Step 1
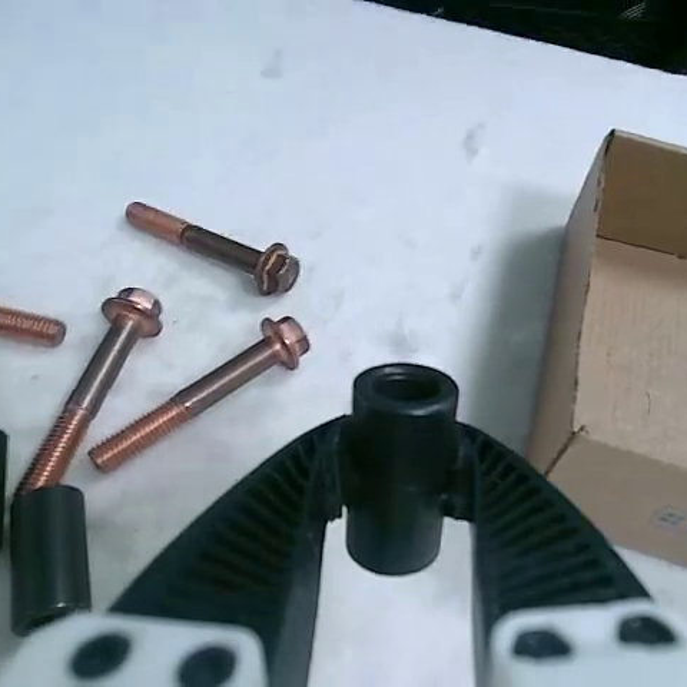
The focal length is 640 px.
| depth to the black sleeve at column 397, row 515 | 12 cm |
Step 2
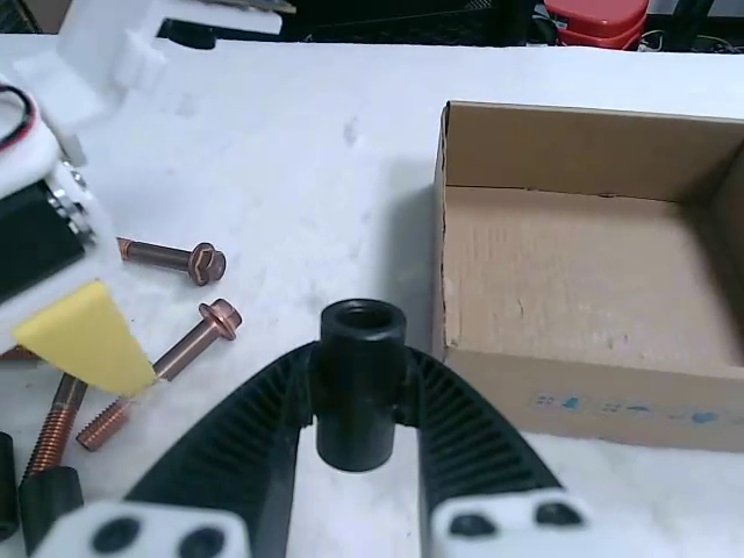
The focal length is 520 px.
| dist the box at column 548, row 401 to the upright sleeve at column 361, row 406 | 8 cm |
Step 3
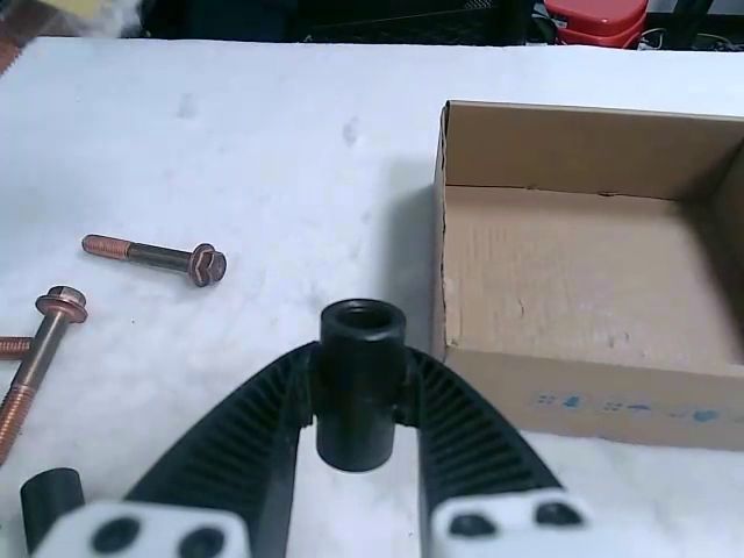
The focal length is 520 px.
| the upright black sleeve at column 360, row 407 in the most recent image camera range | 12 cm |
